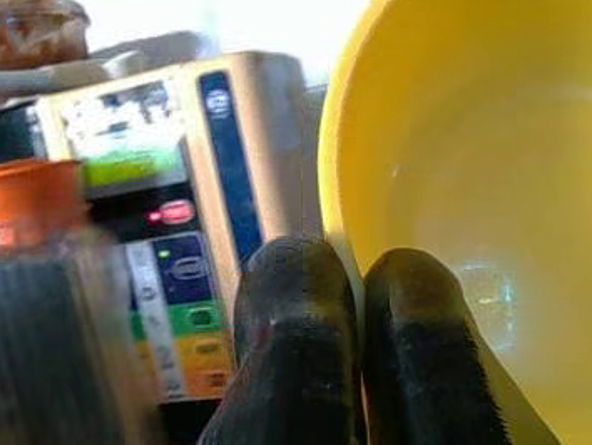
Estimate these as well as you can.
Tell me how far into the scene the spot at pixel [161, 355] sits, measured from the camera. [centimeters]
39.8
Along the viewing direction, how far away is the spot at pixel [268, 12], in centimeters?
54.5
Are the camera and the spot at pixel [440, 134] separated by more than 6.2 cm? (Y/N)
Y
